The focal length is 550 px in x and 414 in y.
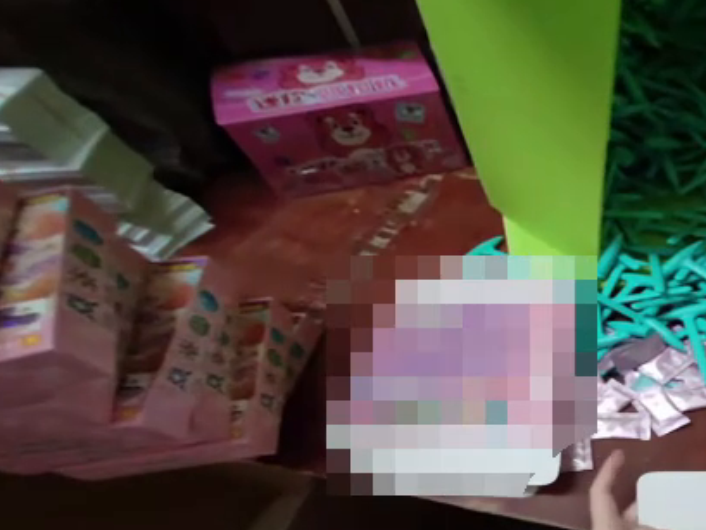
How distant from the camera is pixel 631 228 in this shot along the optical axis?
26.08 inches

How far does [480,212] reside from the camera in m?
0.86

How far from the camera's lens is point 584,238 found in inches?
24.46

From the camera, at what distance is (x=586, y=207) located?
0.59m

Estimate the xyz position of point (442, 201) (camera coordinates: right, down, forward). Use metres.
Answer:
(0.125, -0.130, 0.916)

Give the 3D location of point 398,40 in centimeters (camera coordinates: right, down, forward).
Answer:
(8.8, -44.8, 105.9)

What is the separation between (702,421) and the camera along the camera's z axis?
1.375ft

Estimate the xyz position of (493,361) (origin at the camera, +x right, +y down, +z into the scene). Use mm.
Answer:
(147, 143, 676)

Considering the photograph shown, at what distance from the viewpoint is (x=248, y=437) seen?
21.25 inches

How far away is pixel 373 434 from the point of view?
2.144 feet

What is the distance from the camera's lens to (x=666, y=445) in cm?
41.3

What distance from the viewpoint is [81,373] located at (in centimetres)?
44.8
